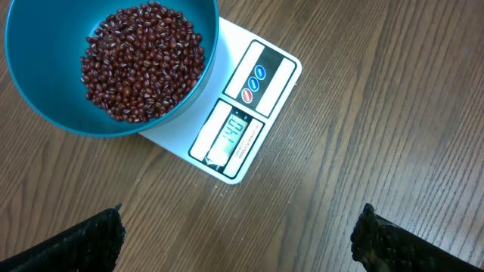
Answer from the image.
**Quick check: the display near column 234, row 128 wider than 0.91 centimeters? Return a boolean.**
true

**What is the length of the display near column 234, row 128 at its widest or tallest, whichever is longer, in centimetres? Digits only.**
5.5

